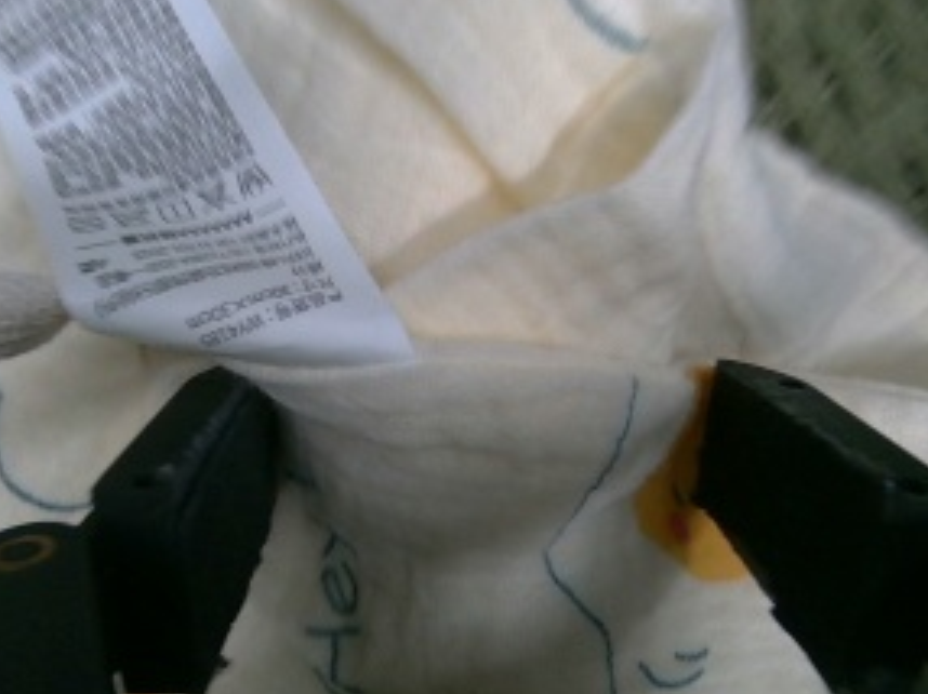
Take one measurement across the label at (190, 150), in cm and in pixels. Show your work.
Real span ≈ 3.2 cm
Endpoints: (50, 235), (267, 105)
Apparent span = √((267 - 50)² + (235 - 105)²) = 253 px
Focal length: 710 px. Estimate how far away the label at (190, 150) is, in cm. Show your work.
Distance = focal length · real span / apparent span = 710 · 3.2 / 253 = 9.0 cm
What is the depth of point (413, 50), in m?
0.090
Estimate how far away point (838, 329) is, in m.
0.095
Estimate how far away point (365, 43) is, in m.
0.091
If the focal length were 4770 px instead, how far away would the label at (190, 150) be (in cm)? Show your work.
Distance = focal length · real span / apparent span = 4770 · 3.2 / 253 = 60.3 cm
